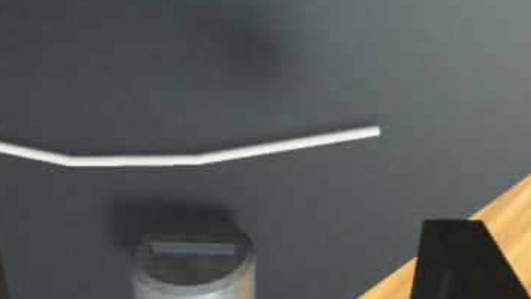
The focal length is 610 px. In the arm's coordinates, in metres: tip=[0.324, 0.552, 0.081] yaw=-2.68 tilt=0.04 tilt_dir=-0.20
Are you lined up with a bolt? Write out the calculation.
Bolt: pixel (195, 298)
Where the gripper would land: (237, 101)
Error right in the image ≈ -0.008 m
Error up in the image ≈ -0.043 m
Image right, in the arm's axes = (cos(yaw), sin(yaw)) = (cos(-2.68), sin(-2.68)) = (-0.895, -0.445)
Image up, in the arm's axes = (-sin(yaw), cos(yaw)) = (0.445, -0.895)
Move = error right × image right + error up × image up = -0.008 × (-0.895, -0.445) + (-0.043) × (0.445, -0.895) = (-0.012, 0.042) m
New position = tip + move = (0.324, 0.552) + (-0.012, 0.042) = (0.312, 0.594) m
Distance to move = √((-0.012)² + 0.042²) = 0.044 m
Lined up (within 0.02 m)? 0.044 ≥ 0.02, so no
